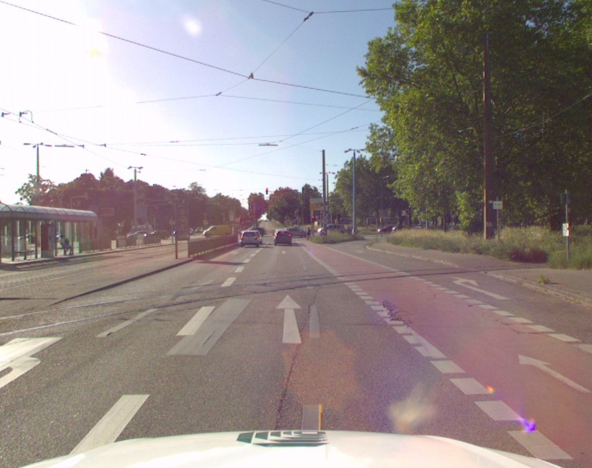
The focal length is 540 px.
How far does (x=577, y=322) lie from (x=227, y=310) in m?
5.76

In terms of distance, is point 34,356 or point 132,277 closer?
point 34,356

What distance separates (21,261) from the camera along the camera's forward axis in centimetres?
2813

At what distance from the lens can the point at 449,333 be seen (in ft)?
25.5

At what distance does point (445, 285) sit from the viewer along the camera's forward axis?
13.8 m

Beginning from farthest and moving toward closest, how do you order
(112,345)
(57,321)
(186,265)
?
(186,265)
(57,321)
(112,345)

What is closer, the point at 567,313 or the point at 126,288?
the point at 567,313

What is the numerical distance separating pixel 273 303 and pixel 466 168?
2493 centimetres

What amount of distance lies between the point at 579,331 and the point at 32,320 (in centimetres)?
858

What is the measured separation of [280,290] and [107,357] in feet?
22.6

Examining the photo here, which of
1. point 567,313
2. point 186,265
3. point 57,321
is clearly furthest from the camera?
point 186,265

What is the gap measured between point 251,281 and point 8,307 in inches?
257

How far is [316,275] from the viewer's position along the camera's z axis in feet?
55.1

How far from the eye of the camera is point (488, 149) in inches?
1104

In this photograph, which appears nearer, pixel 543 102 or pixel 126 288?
pixel 126 288

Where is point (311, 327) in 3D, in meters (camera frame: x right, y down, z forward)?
(0.22, 1.39, 8.24)

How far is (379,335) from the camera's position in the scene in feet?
25.1

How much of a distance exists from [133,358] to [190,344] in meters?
0.81

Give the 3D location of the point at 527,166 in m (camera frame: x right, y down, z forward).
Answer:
(12.59, -3.67, 30.24)

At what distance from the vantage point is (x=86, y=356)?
6.58m

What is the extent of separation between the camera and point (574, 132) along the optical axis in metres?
29.1

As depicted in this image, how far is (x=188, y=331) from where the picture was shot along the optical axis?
7.98 metres

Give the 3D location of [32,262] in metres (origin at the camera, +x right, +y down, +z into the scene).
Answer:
(-13.42, 1.42, 27.00)
